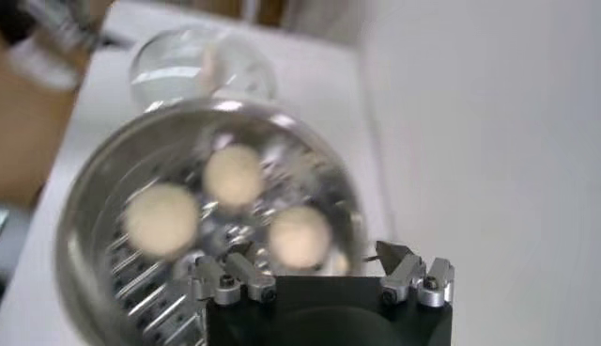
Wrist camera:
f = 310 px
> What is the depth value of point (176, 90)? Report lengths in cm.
61.6 cm
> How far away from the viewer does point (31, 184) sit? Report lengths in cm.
114.8 cm
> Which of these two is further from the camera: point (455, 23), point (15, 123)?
point (15, 123)
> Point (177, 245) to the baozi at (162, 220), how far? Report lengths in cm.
3.2 cm
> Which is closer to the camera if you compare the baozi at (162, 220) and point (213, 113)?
the baozi at (162, 220)
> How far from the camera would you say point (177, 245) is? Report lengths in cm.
32.2 cm
